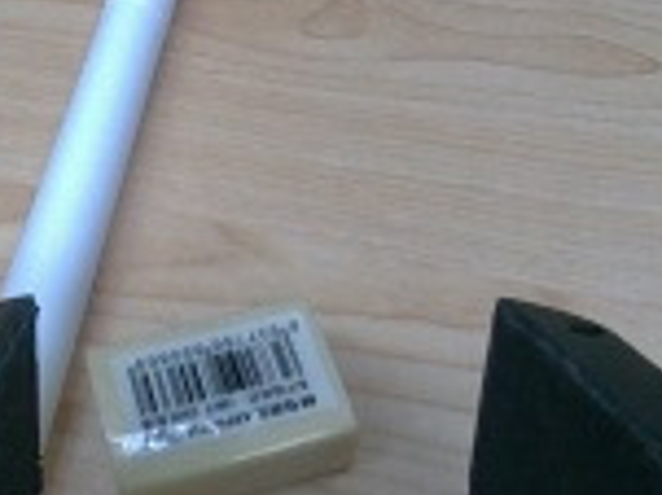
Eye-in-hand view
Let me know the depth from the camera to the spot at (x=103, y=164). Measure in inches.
6.0 in

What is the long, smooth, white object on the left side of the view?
It appears to be a white rod or tube.

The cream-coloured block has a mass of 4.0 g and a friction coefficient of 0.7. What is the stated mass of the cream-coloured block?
4.0 g

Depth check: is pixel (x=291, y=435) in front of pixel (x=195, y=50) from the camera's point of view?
yes

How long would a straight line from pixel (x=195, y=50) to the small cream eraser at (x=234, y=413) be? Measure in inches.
3.4 in

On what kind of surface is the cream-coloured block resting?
A light wood-grain surface

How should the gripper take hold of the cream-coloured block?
Gently, by two opposite sides

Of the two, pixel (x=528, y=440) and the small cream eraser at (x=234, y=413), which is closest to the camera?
pixel (x=528, y=440)

